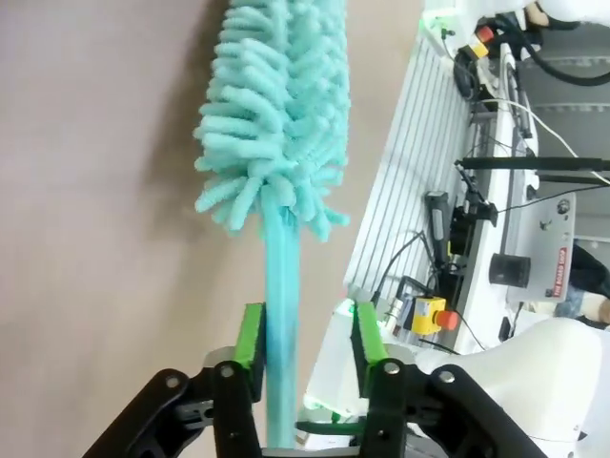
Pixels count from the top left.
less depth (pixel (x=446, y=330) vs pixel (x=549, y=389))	pixel (x=549, y=389)
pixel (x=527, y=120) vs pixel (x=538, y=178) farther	pixel (x=538, y=178)
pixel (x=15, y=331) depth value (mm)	141
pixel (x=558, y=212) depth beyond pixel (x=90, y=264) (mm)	679
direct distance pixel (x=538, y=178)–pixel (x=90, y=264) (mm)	1496
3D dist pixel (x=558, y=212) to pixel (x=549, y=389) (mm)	818
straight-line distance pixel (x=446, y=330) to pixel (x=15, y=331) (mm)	765
